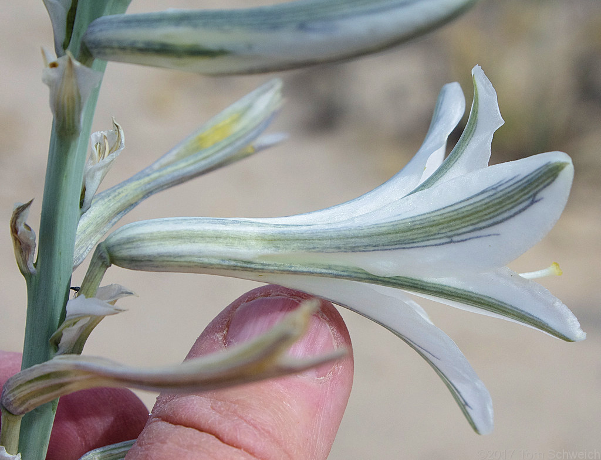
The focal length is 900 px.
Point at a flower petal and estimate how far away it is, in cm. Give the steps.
Location: (370, 242)
Edge pixels: (110, 256), (561, 210)
Size in the image = sqrt((561 - 110)^2 + (256 - 210)^2) = 453 px
Real size: about 5.7 cm
Depth = focal length * real size / size in the image = 900 * 5.7 / 453 = 11.3 cm
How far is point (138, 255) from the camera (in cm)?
11.1
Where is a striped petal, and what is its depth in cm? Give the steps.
Location: (405, 176)
Edge pixels: (270, 222), (465, 109)
Size in the image = sqrt((465 - 270)^2 + (222 - 109)^2) = 225 px
Real size: about 3.2 cm
Depth = focal length * real size / size in the image = 900 * 3.2 / 225 = 12.8 cm
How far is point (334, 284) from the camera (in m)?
0.119
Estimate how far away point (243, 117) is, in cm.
11.4
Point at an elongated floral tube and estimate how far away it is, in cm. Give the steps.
Location: (397, 243)
Edge pixels: (94, 261), (555, 221)
Size in the image = sqrt((555 - 94)^2 + (261 - 221)^2) = 463 px
Real size: about 5.9 cm
Depth = focal length * real size / size in the image = 900 * 5.9 / 463 = 11.5 cm
